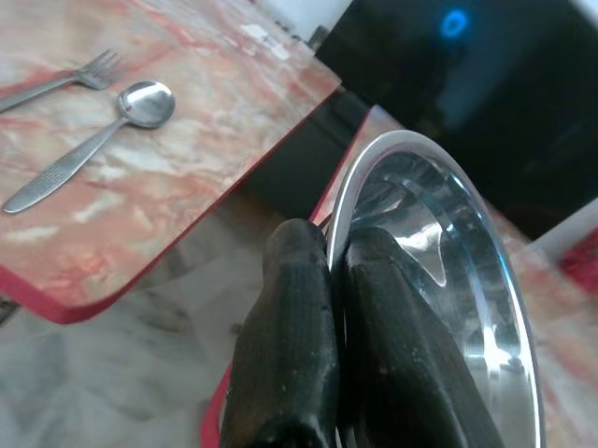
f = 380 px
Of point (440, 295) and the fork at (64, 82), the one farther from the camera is the fork at (64, 82).
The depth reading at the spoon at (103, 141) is 0.248 metres.
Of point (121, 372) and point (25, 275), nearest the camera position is point (25, 275).
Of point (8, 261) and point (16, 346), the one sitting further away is point (16, 346).
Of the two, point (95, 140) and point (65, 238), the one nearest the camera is point (65, 238).
